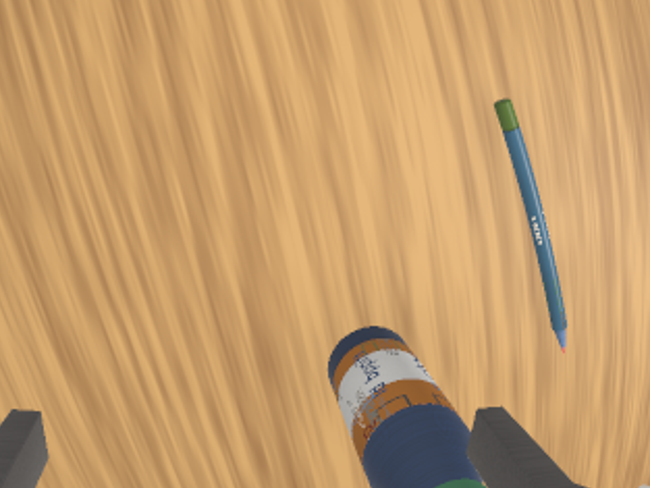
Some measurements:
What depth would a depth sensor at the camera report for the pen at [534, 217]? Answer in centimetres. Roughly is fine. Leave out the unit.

26

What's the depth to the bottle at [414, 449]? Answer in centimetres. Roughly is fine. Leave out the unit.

18

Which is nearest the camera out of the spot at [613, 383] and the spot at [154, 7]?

spot at [154, 7]

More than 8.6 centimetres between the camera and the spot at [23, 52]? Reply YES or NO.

YES

